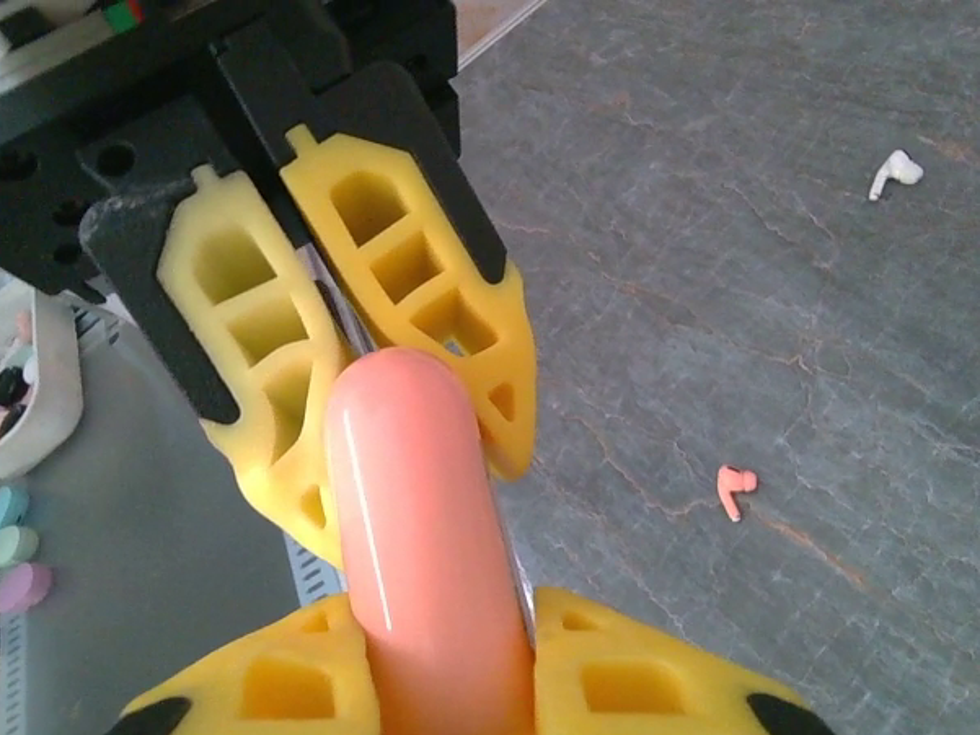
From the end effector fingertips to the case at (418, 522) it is 2.5 cm.
